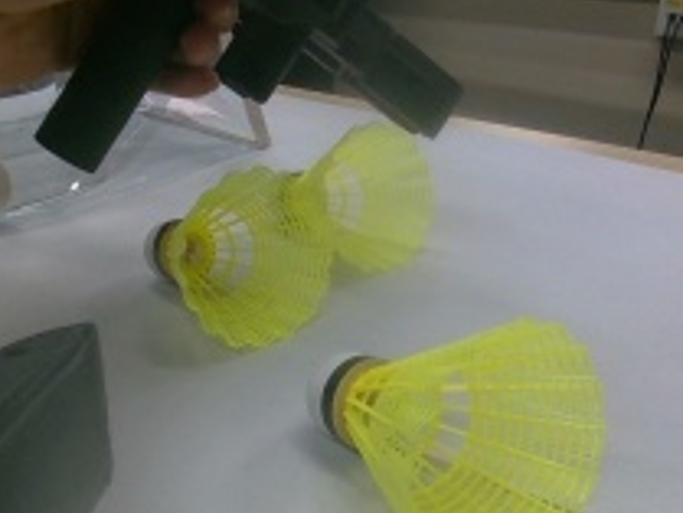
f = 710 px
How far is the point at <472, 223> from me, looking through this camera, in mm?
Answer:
About 358 mm.
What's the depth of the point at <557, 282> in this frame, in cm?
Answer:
About 30.1 cm.
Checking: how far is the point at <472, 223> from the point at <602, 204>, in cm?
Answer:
About 7.9 cm.
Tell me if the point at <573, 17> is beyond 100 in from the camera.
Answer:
No.
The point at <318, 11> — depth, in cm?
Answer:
About 23.6 cm.
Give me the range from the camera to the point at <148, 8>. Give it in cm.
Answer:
About 25.9 cm.
